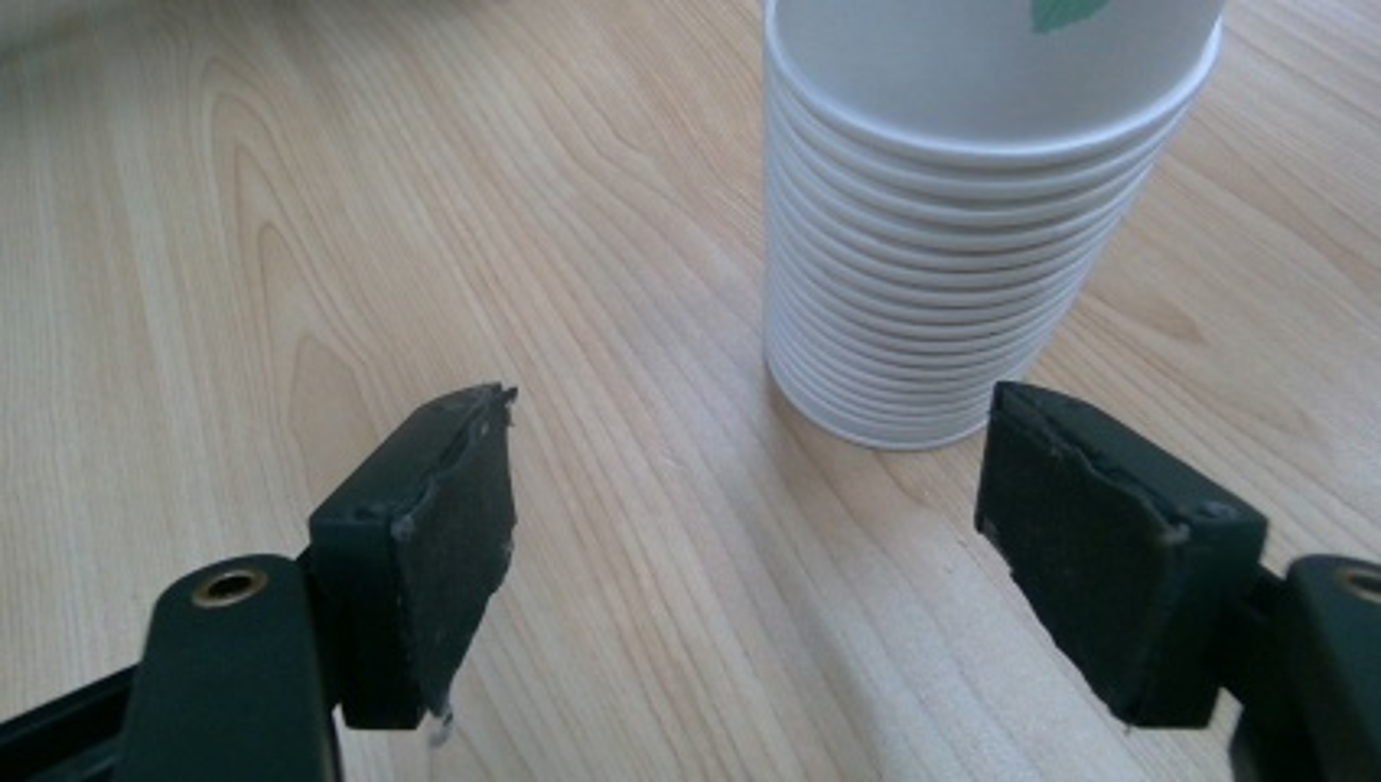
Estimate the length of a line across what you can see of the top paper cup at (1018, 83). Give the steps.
Actual size ≈ 6.0 cm
Endpoints: (793, 83), (1200, 83)
Size in pixels = 1200 − 793 = 407 px
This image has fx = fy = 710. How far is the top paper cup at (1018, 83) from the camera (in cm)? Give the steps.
Depth = focal length × actual size / size in pixels = 710 × 6.0 / 407 = 10.5 cm
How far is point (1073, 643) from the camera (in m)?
0.082
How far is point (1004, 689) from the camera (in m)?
0.158
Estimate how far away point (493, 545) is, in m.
0.093
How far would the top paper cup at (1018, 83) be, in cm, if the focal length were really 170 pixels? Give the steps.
Depth = focal length × actual size / size in pixels = 170 × 6.0 / 407 = 2.5 cm
